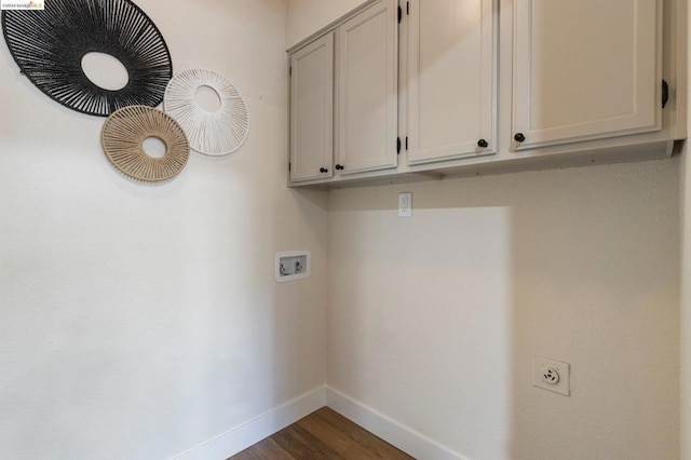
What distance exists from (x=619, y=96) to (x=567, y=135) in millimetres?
148

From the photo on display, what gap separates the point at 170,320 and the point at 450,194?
1443mm

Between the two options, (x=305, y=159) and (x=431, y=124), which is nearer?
(x=431, y=124)

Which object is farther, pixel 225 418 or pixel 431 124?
pixel 225 418

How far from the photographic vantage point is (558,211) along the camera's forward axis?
4.12 ft

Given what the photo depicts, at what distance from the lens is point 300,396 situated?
2037mm

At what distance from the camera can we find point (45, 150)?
1.21 metres

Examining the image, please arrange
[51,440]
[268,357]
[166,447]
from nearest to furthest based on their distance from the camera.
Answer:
1. [51,440]
2. [166,447]
3. [268,357]

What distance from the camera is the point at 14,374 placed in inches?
45.7

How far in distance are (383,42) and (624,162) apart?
1055 millimetres

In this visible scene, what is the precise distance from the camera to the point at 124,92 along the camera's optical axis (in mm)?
1363

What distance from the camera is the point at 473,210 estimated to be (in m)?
1.48

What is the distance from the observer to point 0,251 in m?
1.13

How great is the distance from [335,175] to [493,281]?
913 mm

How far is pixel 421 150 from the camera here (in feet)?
4.40

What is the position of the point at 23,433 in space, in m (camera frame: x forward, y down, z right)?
(1.18, 0.74, -1.16)

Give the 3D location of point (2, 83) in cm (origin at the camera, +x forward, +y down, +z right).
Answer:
(113, -51, -119)

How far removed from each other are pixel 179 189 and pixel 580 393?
6.14 ft

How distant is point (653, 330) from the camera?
1077mm

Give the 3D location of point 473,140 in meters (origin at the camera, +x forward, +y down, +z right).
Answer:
(1.19, -0.33, 0.47)

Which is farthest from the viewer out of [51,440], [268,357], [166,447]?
[268,357]

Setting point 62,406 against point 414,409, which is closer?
point 62,406

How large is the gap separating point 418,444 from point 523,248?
1.13 metres
